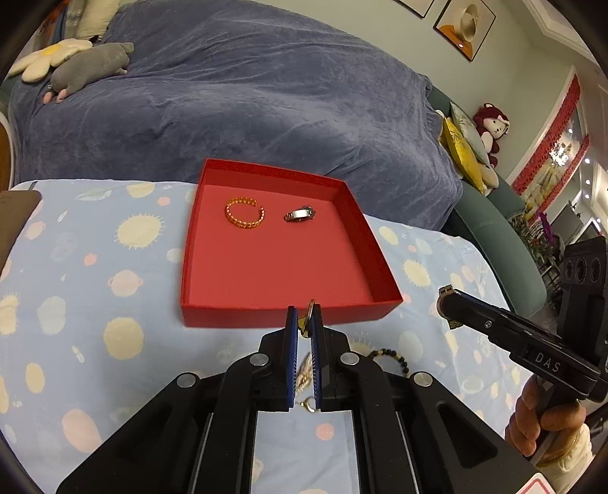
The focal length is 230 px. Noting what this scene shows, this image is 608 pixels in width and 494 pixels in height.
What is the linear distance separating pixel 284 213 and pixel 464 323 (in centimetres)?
29.3

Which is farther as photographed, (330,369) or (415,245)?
(415,245)

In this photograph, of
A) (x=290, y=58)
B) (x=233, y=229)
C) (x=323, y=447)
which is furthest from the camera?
(x=290, y=58)

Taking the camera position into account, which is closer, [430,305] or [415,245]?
[430,305]

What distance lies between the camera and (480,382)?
0.282 metres

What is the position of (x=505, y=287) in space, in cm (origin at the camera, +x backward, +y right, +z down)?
(-73.6, 85.9, 13.5)

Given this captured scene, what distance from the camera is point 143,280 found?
8.25 inches

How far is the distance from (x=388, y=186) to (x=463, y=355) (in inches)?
29.37

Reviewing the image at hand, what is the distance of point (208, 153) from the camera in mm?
649

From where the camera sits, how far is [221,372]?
18.8cm

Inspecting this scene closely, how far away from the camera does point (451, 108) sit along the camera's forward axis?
124.3 centimetres

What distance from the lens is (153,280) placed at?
0.708 feet

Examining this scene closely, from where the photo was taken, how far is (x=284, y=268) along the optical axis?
11.59 inches

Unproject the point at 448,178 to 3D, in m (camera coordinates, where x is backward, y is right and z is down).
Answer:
(-1.029, 0.751, -0.406)

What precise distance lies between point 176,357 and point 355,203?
0.324 meters

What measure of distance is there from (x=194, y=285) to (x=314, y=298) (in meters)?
0.141

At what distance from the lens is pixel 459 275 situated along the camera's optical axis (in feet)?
1.506
